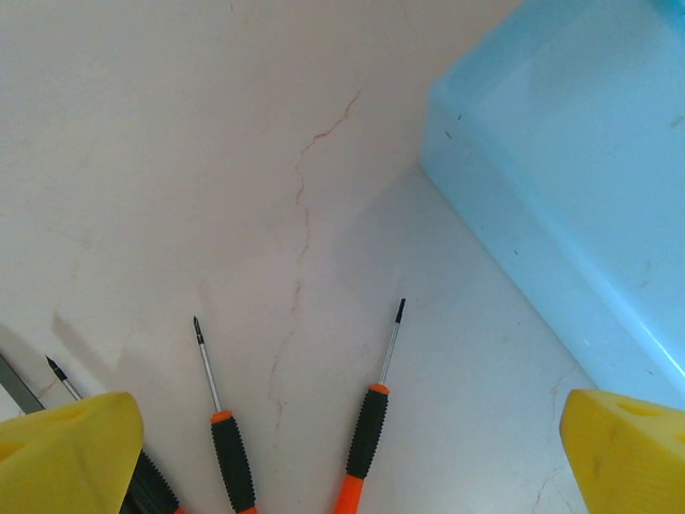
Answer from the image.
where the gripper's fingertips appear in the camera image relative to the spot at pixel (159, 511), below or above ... above
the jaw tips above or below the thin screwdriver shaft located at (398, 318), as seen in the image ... below
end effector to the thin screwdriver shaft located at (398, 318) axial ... 13 centimetres
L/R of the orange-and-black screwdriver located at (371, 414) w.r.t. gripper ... right
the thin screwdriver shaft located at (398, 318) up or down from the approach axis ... down
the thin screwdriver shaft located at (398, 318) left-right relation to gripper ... right
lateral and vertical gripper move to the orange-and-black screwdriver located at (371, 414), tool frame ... 1 centimetre to the right, 10 centimetres down
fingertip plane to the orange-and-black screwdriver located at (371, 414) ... 9 centimetres
